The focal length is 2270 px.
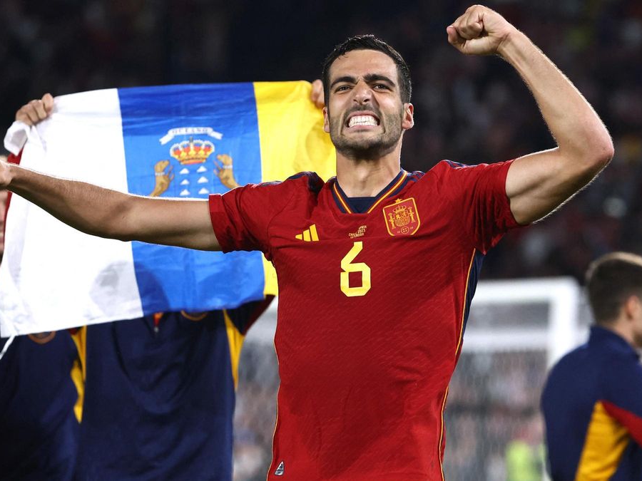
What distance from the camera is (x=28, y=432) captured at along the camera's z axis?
30.6ft

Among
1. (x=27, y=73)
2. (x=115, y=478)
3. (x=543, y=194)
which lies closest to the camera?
(x=543, y=194)

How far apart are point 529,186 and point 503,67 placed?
2362 cm

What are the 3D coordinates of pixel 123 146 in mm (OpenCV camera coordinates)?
(-788, -376, 9099)

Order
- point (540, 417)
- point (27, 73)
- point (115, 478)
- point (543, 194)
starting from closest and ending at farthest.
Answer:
point (543, 194) < point (115, 478) < point (540, 417) < point (27, 73)

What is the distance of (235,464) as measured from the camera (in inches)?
755

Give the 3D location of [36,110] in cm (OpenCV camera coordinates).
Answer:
(-111, -51, 891)

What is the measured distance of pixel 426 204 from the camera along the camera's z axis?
645 cm

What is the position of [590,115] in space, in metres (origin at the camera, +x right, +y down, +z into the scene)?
(0.72, -0.33, 6.04)

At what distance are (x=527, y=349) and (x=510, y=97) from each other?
11485 mm

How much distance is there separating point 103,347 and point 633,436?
7.78ft

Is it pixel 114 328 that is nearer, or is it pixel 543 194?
pixel 543 194

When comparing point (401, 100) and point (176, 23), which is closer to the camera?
point (401, 100)

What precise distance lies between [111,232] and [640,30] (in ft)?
74.9

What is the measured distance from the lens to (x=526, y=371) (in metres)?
18.3

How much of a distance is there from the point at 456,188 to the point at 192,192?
266 centimetres

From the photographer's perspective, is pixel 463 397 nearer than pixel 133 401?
No

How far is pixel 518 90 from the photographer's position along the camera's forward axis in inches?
1156

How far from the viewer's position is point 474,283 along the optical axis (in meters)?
6.66

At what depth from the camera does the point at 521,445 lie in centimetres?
1796

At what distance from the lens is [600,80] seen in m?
28.9

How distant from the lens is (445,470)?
60.0ft

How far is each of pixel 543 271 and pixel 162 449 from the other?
17631 millimetres
